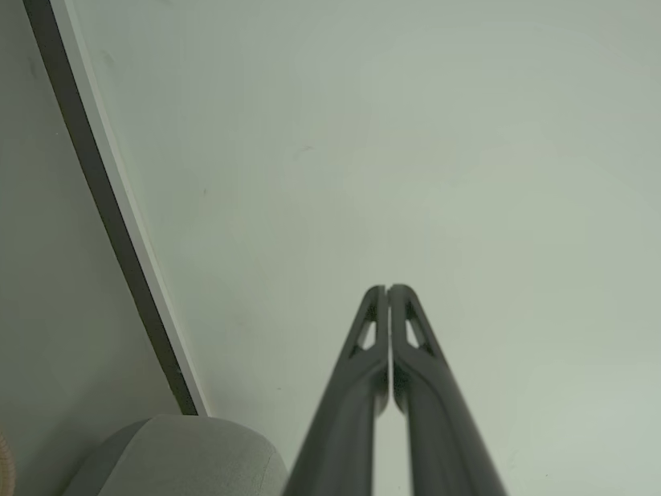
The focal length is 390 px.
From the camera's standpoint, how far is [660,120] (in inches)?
20.73

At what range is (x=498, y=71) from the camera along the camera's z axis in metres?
0.54

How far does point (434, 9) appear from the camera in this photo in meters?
0.51

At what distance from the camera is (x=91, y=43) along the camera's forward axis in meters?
0.60

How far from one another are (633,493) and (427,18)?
50.54 inches

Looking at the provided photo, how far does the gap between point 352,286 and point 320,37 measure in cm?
40.9

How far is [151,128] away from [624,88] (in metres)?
0.71

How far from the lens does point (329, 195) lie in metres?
0.66

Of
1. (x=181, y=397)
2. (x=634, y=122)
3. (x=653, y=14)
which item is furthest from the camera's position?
(x=181, y=397)

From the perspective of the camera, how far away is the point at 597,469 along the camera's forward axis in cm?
90.2

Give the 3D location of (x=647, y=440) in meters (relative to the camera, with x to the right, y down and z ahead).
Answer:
(0.780, 0.476, 0.837)

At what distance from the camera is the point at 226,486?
0.59 metres

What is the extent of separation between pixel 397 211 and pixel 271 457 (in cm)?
47.4

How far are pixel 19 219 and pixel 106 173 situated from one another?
14.9 centimetres

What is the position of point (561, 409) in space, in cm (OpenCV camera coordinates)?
(53.2, 37.3, 82.3)

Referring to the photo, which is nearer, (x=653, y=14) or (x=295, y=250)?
(x=653, y=14)

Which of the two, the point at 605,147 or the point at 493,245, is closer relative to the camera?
the point at 605,147

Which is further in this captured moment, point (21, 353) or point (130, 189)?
point (130, 189)

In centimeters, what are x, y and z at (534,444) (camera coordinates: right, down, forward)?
(50.3, 48.6, 88.7)

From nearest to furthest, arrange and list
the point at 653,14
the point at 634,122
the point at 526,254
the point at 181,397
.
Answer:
the point at 653,14, the point at 634,122, the point at 526,254, the point at 181,397

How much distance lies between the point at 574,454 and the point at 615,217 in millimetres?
654

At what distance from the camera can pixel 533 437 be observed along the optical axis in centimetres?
87.6

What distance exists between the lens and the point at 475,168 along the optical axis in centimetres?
60.3
